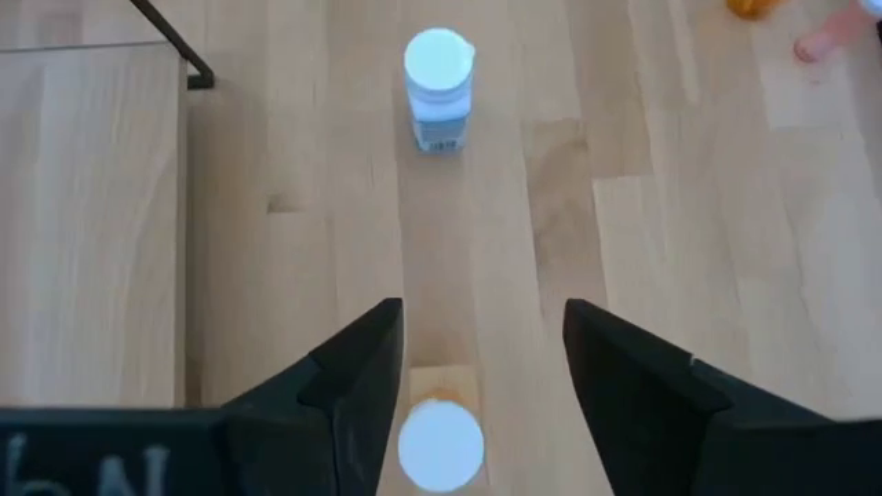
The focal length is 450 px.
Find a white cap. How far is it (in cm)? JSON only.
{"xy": [443, 436], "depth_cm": 23.3}
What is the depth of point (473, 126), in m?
0.34
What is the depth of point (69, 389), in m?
0.26
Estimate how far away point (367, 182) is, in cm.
32.6
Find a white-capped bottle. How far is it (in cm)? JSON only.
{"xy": [438, 54], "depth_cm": 25.2}
